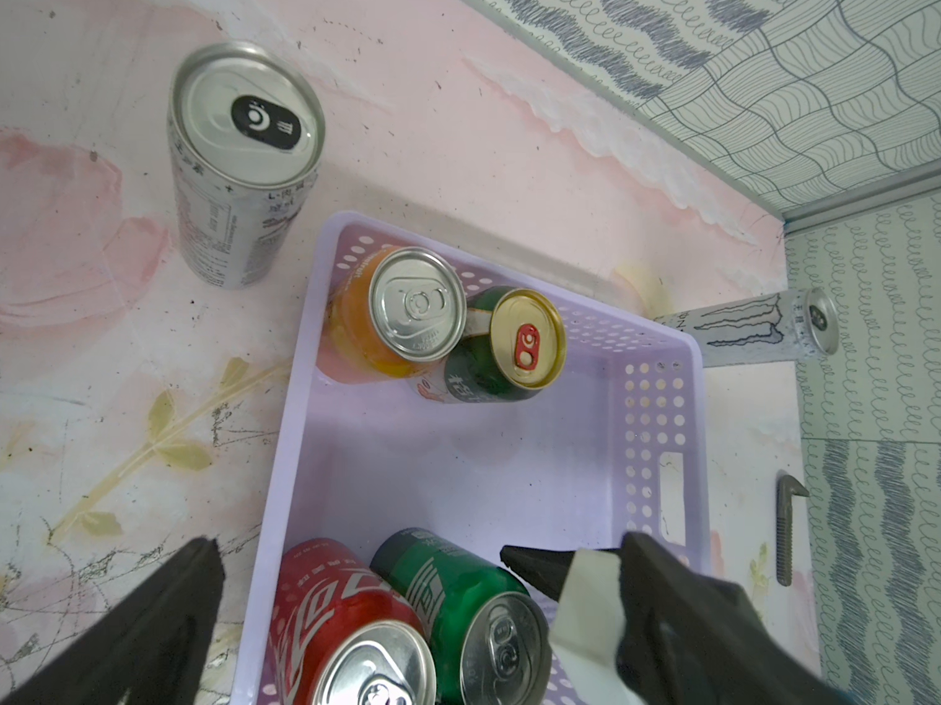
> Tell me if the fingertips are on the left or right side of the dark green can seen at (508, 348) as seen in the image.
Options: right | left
left
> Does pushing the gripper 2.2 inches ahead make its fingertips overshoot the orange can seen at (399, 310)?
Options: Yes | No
No
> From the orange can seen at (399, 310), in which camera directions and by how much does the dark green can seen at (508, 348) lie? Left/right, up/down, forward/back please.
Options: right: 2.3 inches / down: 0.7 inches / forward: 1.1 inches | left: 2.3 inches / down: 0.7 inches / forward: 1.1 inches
right: 2.3 inches / down: 0.7 inches / forward: 1.1 inches
